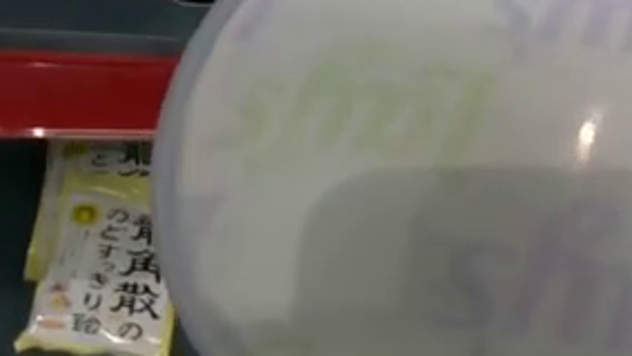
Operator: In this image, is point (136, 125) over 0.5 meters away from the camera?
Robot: No.
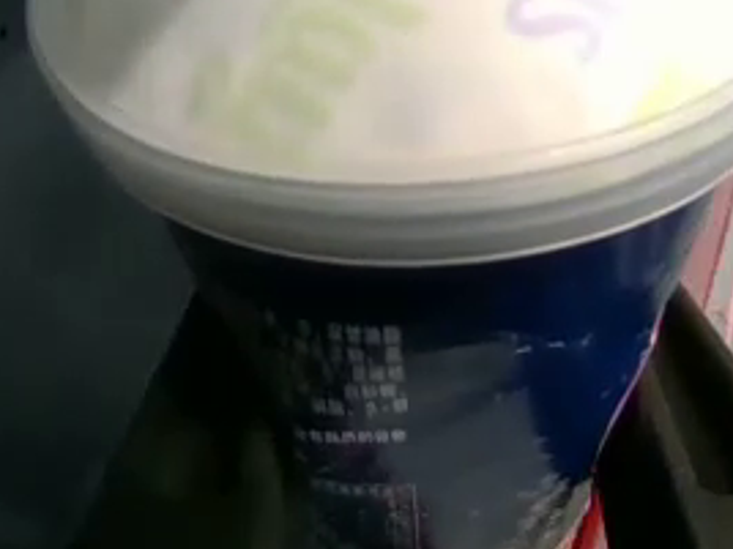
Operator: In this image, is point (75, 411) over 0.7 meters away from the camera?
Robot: No.
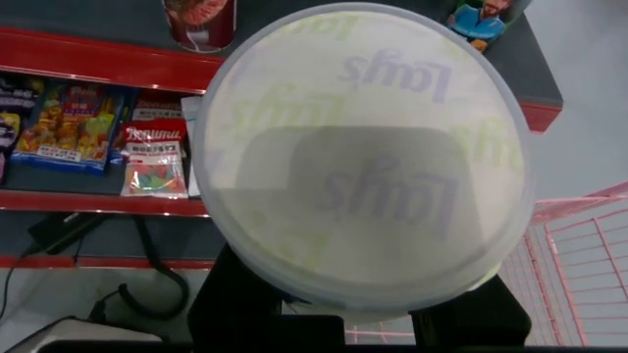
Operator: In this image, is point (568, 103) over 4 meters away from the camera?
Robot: No.
